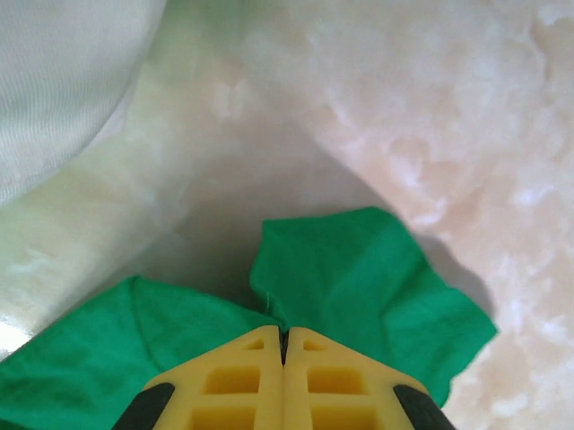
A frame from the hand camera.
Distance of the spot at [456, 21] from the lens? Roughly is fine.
0.17 meters
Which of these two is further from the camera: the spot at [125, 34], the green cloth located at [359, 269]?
The green cloth located at [359, 269]
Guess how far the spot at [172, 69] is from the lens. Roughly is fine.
0.15 meters
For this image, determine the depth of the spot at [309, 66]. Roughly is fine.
0.16 meters
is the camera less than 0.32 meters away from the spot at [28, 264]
Yes
